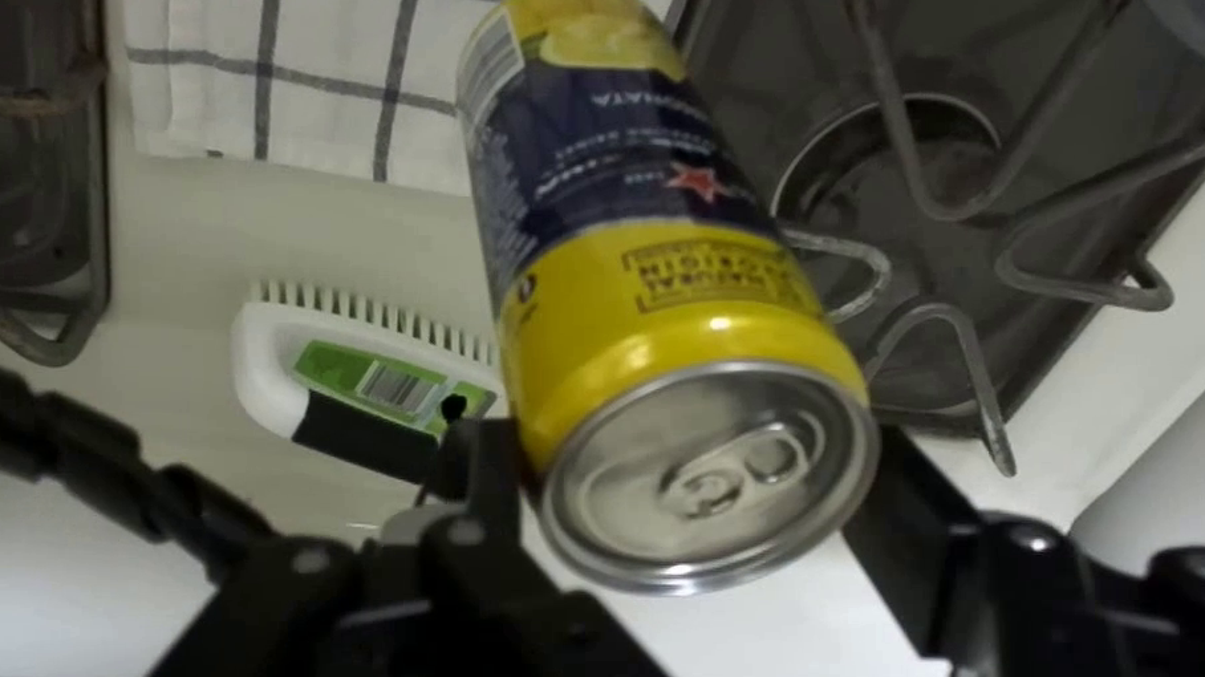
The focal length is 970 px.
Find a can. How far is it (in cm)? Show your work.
Location: (627, 178)
Edge pixels: (494, 323), (784, 242)
Apparent size = sqrt((784 - 494)^2 + (323 - 242)^2) = 301 px
Real size ≈ 4.8 cm
Depth = focal length * real size / apparent size = 970 * 4.8 / 301 = 15.5 cm
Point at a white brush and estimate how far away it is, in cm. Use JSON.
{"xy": [376, 384], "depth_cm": 35.6}
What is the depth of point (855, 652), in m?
0.47
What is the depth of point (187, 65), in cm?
29.0
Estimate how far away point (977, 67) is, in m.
0.32
